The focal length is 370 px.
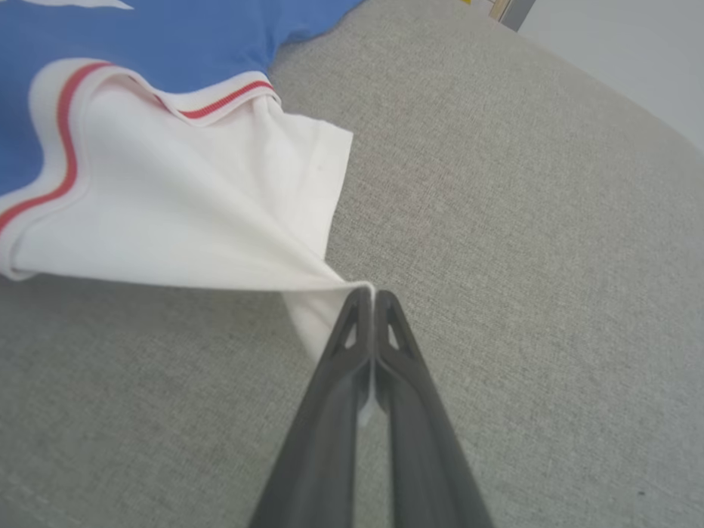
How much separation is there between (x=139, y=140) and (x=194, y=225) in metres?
0.032

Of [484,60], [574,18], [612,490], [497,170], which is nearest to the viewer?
[612,490]

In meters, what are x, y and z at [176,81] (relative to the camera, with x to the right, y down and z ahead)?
(-0.077, -0.080, 0.164)

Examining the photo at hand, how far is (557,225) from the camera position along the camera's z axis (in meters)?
0.212

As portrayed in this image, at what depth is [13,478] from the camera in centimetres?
10.3

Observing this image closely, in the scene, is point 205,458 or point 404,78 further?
point 404,78

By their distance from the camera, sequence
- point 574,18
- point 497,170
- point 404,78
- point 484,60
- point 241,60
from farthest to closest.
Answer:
point 574,18
point 484,60
point 404,78
point 497,170
point 241,60

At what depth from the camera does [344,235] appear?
0.167 meters

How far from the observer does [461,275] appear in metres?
0.174

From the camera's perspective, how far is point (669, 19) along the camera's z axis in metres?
0.762

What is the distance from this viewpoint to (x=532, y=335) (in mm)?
169

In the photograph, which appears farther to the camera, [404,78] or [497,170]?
[404,78]

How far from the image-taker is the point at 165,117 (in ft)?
0.456

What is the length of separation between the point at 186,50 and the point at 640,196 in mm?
299

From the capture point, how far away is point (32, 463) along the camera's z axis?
106 mm

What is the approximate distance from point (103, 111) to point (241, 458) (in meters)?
0.121

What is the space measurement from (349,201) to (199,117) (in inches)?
2.90

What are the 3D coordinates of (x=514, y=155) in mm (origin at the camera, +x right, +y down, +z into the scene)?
(102, -68, 232)

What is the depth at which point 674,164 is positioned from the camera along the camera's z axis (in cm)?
31.0

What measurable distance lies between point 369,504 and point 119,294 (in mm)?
115

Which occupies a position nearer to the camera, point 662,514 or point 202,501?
point 202,501

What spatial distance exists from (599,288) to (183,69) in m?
0.234

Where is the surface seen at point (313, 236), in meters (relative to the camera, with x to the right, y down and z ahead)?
(-0.016, -0.012, 0.156)
